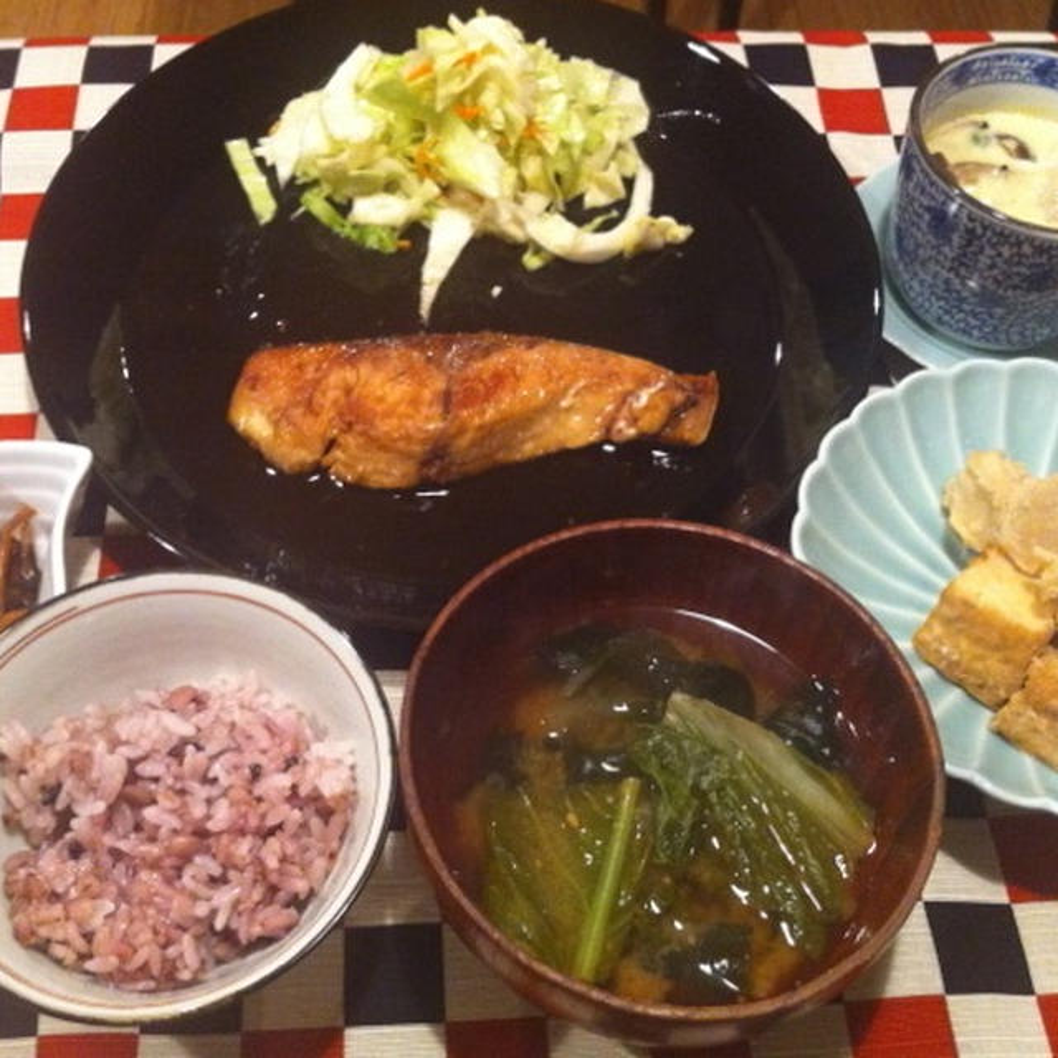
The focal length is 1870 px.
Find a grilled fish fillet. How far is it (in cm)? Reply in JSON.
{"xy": [453, 405], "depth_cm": 50.2}
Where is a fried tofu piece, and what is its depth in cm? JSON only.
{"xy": [987, 627], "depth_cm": 43.5}
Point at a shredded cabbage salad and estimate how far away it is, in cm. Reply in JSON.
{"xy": [471, 151], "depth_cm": 57.4}
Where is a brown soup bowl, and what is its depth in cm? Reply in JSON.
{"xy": [716, 594], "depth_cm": 42.3}
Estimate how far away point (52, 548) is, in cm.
45.2
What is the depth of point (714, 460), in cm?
50.1
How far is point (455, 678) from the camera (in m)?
0.409
